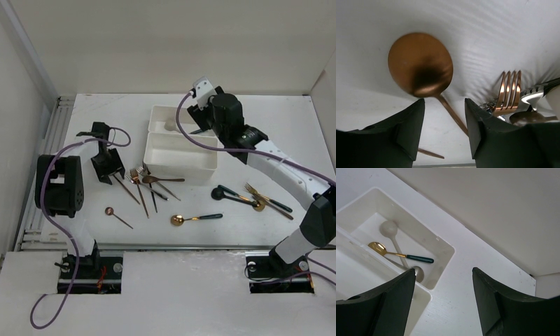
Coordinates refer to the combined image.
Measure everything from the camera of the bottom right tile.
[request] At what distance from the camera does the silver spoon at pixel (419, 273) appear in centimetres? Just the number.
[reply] 39.9
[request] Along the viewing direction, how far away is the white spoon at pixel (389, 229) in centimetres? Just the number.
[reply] 38.4
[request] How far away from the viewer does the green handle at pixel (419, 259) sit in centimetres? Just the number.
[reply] 40.9
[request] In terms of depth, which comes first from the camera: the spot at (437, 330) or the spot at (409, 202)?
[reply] spot at (437, 330)
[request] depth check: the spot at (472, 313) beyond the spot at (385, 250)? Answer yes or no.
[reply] yes
